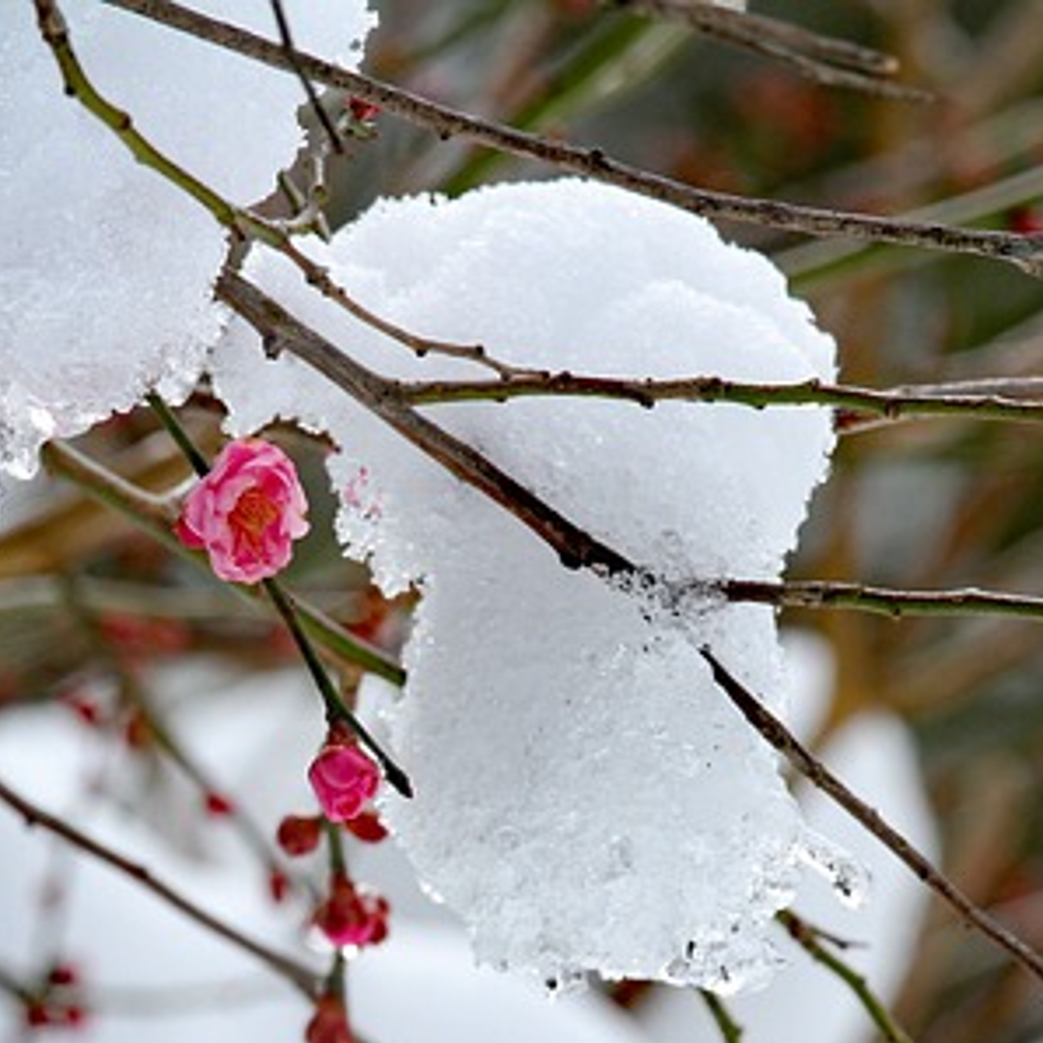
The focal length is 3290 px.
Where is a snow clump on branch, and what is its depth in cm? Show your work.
Pixel: (544, 645)
Edges: (502, 190), (649, 974)
Apparent span = √((649 - 502)² + (974 - 190)²) = 798 px
Physical span ≈ 11.2 cm
Depth = focal length · physical span / apparent span = 3290 · 11.2 / 798 = 46.2 cm
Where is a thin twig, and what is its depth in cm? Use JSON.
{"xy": [950, 890], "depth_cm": 42.7}
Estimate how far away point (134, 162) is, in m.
0.444
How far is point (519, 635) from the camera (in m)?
0.460
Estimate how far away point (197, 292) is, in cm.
43.7
